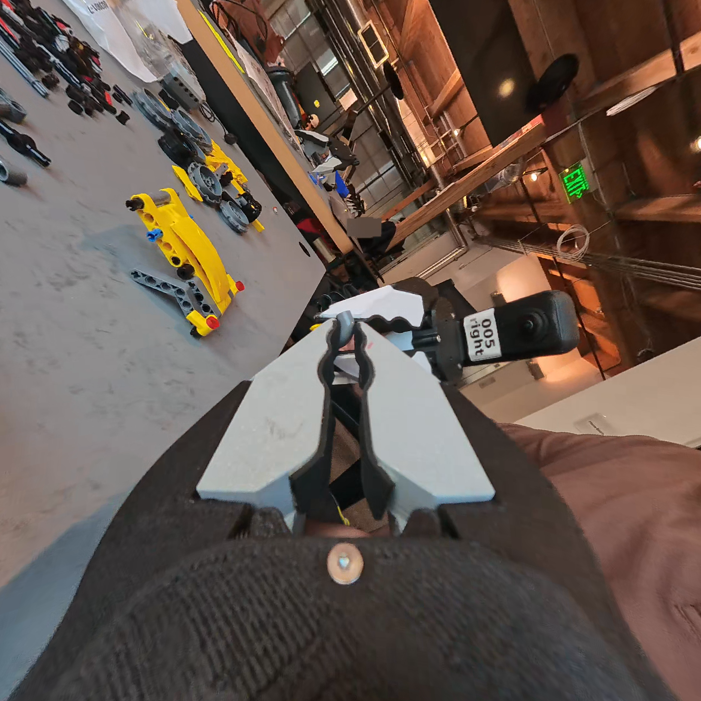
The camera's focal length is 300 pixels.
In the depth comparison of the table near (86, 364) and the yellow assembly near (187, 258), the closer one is the table.
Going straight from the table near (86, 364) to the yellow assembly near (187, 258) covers 0.086 metres.
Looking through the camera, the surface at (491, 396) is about 4.754 metres away.
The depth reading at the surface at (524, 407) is 4.297 metres.
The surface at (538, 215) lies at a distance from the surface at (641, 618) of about 5.781 metres.
